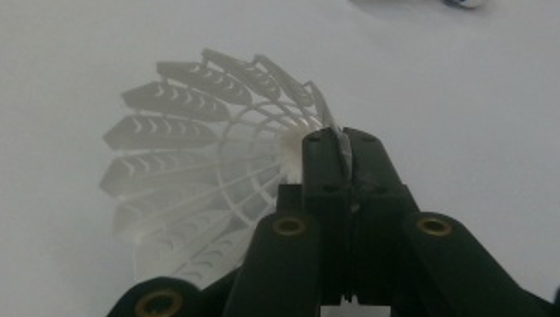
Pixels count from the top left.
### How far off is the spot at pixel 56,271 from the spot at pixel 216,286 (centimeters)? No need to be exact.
approx 9 cm

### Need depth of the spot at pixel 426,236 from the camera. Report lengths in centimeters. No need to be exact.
I'd say 7 cm.

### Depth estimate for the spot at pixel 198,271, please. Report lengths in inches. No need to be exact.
It's about 5 in away.

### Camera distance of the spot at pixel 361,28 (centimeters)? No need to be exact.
Around 21 cm.

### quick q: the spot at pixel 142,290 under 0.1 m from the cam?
Yes.

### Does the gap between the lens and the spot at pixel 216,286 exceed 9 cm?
No.

